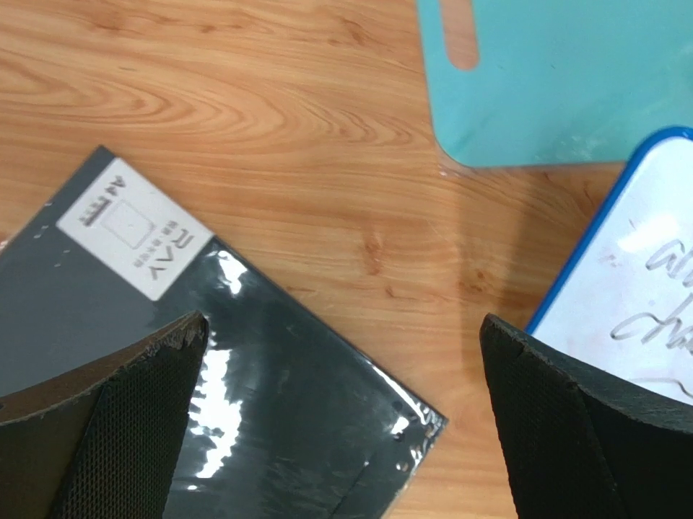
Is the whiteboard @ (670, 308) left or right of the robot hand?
right
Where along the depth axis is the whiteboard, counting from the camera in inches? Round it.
12 inches
